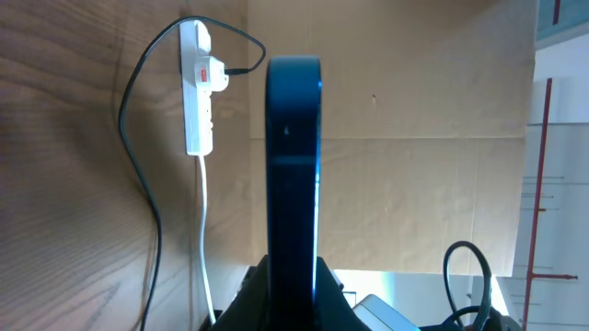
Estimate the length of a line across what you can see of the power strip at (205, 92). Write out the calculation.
Physical size ≈ 20.4 cm
Edge pixels: (201, 22), (210, 152)
Apparent size = √((210 - 201)² + (152 - 22)²) = 130 px
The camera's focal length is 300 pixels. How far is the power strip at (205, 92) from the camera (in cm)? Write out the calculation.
Distance from the camera = focal length · physical size / apparent size = 300 · 20.4 / 130 = 47.1 cm
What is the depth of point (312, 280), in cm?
6.5
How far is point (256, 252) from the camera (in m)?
0.966
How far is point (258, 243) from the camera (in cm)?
96.0
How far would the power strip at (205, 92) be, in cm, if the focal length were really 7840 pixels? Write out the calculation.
Distance from the camera = focal length · physical size / apparent size = 7840 · 20.4 / 130 = 1230.3 cm
